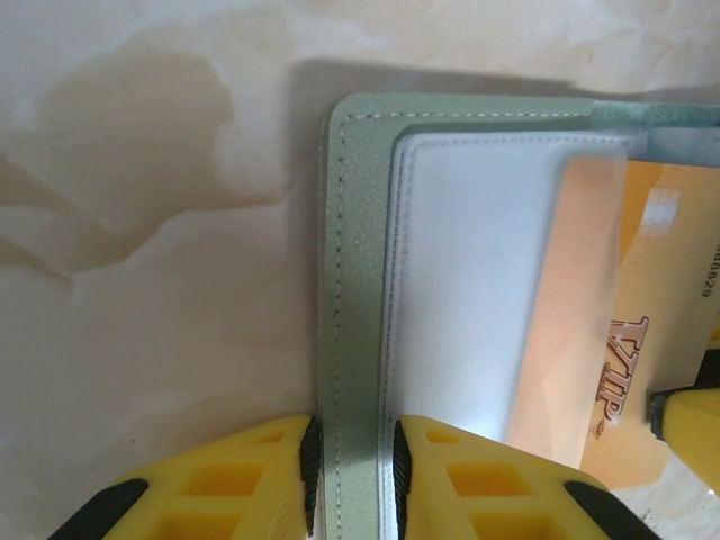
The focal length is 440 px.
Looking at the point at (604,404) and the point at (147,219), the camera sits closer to the point at (147,219).
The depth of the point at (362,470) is 9.4 cm.
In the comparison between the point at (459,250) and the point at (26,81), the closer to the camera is the point at (26,81).
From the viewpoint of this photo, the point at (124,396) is 7.6 cm away.
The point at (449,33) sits 7.7 cm from the camera.
